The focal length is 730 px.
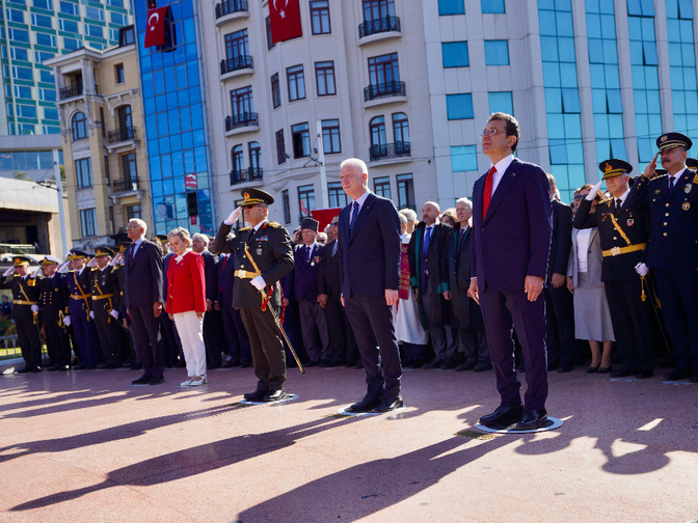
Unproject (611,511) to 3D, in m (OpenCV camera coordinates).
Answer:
(1.18, 1.13, 3.25)

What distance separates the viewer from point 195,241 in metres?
11.6

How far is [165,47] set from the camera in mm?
42869

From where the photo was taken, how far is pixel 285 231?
24.2ft

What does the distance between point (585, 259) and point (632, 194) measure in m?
1.10

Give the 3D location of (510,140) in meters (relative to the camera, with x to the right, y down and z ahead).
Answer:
(1.15, -0.86, 5.17)

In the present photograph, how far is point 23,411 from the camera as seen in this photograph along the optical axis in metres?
8.16

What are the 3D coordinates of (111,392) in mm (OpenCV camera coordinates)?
(-2972, 1647, 9225)

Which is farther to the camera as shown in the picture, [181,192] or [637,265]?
[181,192]

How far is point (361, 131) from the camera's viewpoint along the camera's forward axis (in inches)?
1405

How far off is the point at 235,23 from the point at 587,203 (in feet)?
113

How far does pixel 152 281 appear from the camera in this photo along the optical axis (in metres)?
9.79

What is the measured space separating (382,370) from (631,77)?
34275mm

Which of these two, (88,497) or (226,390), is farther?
(226,390)

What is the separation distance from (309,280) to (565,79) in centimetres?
2791

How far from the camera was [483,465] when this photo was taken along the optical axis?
4.16m

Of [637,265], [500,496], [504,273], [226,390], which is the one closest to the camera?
[500,496]

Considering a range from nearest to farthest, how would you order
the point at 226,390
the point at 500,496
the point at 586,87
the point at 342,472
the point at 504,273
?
the point at 500,496 < the point at 342,472 < the point at 504,273 < the point at 226,390 < the point at 586,87

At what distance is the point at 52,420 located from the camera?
723 centimetres

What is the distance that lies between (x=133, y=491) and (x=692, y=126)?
127 ft

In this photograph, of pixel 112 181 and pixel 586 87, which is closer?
pixel 586 87

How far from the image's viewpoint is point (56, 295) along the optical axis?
555 inches

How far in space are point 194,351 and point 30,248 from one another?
53.4 meters
